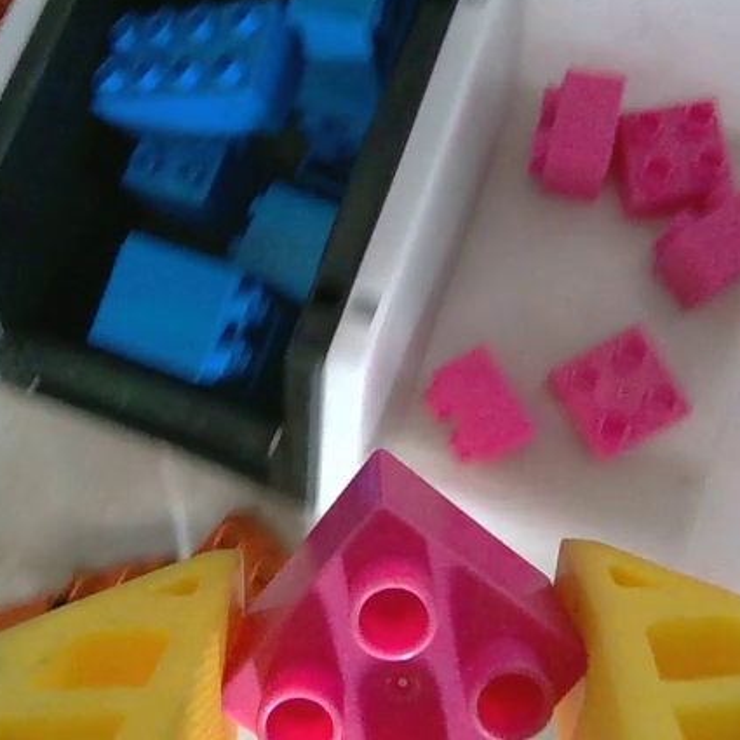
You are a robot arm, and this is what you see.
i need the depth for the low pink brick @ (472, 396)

8.0 in

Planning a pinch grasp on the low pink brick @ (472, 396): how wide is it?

0.8 in

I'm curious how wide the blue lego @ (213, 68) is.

1.4 in

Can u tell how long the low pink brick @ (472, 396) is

1.2 in

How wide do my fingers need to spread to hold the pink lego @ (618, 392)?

1.3 in

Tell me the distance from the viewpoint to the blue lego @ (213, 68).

7.5 in

